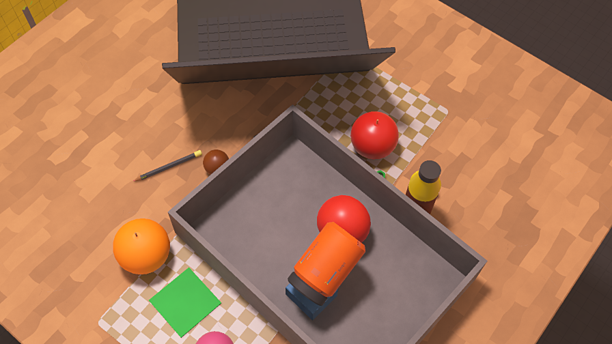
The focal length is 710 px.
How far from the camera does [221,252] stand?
1.07 m

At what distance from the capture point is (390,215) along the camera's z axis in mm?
1103

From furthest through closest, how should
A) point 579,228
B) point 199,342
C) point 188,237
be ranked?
point 579,228 > point 188,237 > point 199,342

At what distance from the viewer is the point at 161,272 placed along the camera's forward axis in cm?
105.4

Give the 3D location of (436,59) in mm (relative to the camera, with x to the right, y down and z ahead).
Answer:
(233, -200, 1256)

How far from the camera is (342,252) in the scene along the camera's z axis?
947mm

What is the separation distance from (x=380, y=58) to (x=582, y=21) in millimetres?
1616

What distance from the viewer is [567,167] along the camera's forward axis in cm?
115.5

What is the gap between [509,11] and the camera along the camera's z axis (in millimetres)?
2440

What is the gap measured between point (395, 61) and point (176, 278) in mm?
539

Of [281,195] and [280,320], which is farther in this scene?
[281,195]

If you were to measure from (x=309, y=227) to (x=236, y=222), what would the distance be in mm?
112

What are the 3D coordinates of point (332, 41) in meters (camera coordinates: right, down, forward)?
(0.048, -0.232, 1.254)

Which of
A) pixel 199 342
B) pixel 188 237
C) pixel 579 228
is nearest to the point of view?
pixel 199 342

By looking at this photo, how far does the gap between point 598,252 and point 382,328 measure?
1232mm

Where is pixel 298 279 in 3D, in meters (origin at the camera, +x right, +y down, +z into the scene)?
(-0.011, 0.145, 0.954)

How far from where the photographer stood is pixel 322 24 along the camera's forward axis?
1.27m

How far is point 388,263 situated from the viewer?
1.06 meters

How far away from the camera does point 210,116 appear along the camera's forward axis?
1190mm

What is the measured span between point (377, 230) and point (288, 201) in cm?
14.6

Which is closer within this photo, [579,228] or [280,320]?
[280,320]

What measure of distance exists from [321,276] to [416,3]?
616mm

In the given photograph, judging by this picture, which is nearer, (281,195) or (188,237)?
(188,237)
